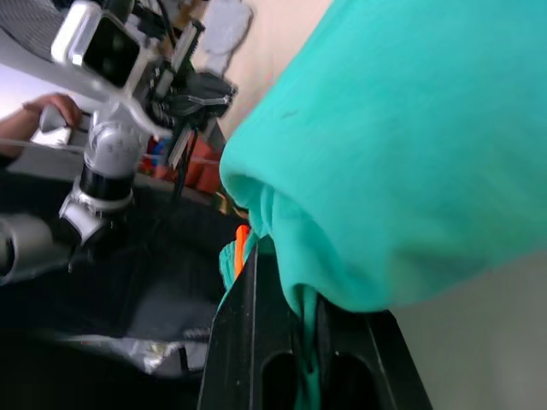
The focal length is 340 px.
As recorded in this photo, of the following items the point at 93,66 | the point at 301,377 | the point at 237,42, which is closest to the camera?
the point at 301,377

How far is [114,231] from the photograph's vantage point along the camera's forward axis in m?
0.379

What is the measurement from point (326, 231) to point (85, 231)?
358 millimetres

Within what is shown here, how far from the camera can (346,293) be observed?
62mm

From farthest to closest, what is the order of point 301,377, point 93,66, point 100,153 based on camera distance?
point 100,153, point 93,66, point 301,377

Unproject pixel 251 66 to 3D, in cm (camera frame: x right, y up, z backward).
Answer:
(-3.0, 17.7, -43.3)

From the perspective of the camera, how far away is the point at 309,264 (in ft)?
0.205

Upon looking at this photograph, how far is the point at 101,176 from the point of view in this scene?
0.344 m

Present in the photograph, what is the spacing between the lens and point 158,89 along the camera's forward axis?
275 millimetres

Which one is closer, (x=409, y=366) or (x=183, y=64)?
(x=409, y=366)

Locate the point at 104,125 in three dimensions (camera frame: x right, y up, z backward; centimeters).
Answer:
(-16.0, 7.2, -31.2)

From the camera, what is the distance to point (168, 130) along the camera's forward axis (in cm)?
29.6

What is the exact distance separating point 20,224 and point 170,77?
0.206 meters

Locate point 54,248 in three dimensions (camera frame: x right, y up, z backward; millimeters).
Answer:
(-224, -47, -334)

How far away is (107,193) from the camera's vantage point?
1.170 feet

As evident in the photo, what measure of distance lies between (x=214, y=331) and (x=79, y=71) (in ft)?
0.754

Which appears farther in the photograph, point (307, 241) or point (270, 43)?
point (270, 43)

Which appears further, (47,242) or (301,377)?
(47,242)

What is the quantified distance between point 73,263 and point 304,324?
15.60 inches

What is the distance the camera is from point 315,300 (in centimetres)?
6.2

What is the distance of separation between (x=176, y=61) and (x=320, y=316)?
0.279 m

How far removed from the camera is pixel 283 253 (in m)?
0.065

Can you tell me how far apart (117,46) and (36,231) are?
0.204 meters
